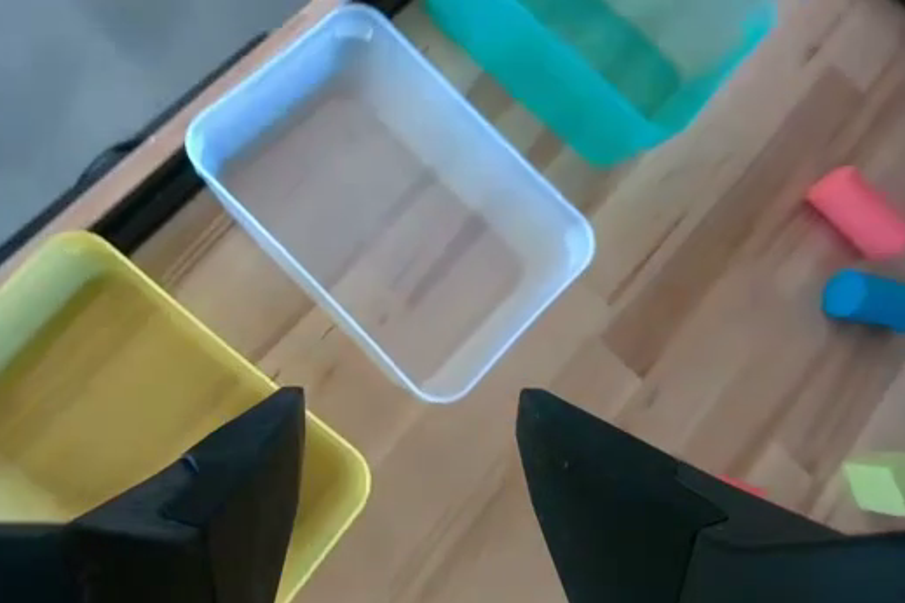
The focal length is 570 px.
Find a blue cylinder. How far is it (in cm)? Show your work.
Location: (867, 298)
Opposite edges: (871, 322), (880, 278)
Apparent size = √((880 - 871)² + (322 - 278)²) = 45 px
Physical size ≈ 2.8 cm
Depth = focal length × physical size / apparent size = 570 × 2.8 / 45 = 35.5 cm
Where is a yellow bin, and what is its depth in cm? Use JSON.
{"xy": [81, 382], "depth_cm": 30.1}
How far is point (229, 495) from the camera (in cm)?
6.5
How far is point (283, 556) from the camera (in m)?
0.089
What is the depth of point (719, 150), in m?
0.381
